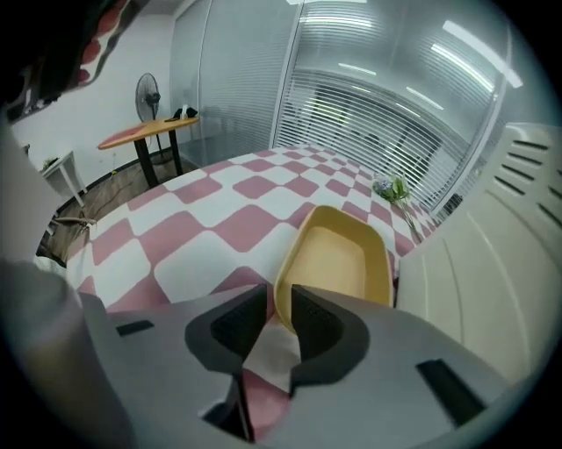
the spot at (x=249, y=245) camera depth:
0.17 m.
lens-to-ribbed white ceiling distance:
No ribbed white ceiling visible.
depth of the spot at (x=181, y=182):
0.23 m.
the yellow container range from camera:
0.17 m.
